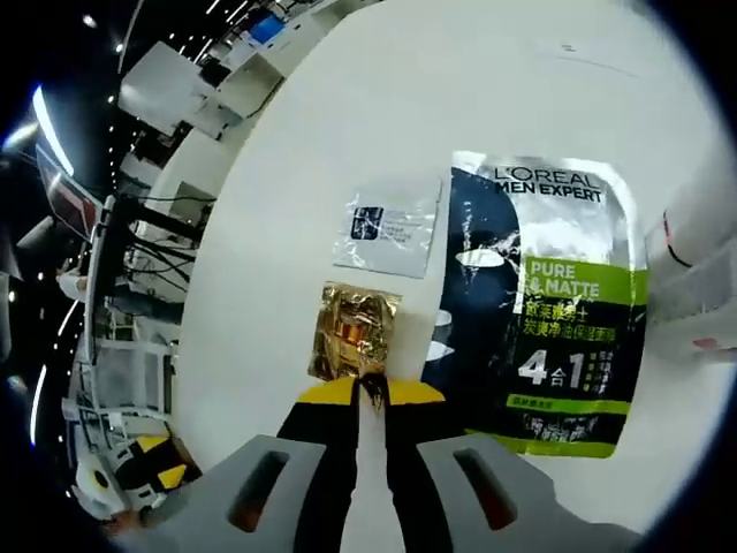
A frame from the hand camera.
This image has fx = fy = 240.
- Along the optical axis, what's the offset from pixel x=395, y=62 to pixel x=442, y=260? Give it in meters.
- about -0.077 m
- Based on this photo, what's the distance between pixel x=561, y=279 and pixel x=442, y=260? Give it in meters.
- about 0.065 m
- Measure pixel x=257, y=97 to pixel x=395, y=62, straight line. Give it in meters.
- about 3.555 m
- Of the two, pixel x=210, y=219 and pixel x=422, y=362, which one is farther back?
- pixel x=210, y=219
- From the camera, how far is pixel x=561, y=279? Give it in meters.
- about 0.090 m
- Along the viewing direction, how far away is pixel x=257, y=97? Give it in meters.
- about 2.484 m
